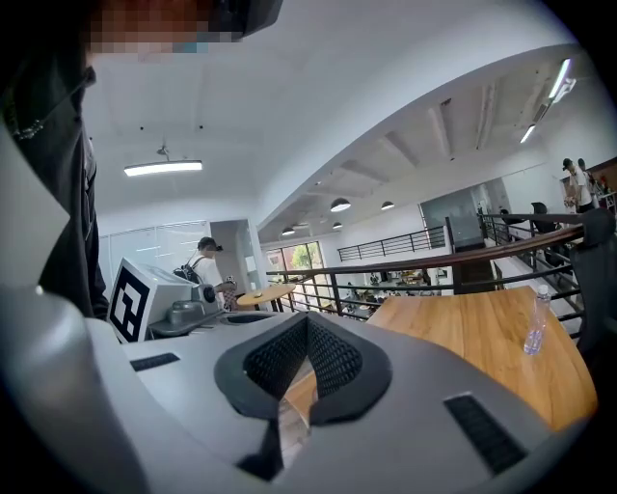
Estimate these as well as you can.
1. The spot at (359, 160) is how far from the camera? Use cm. No need to be exact.
412 cm.
2. Camera distance of the spot at (442, 259)? Use cm. No need to be exact.
Roughly 81 cm.
3. Ranking the spot at (188, 258) and the spot at (339, 312) by distance from the camera, which comes out farther?
The spot at (188, 258), it's more distant.
4. The spot at (359, 230): more than 2000 cm from the lens or not? (yes/no)
No.
5. For this image, determine the depth of the spot at (295, 157). Use cm. No need to be exact.
Roughly 189 cm from the viewpoint.
6. What's the depth to the spot at (338, 207)? Use cm. No need to be exact.
Close to 346 cm.
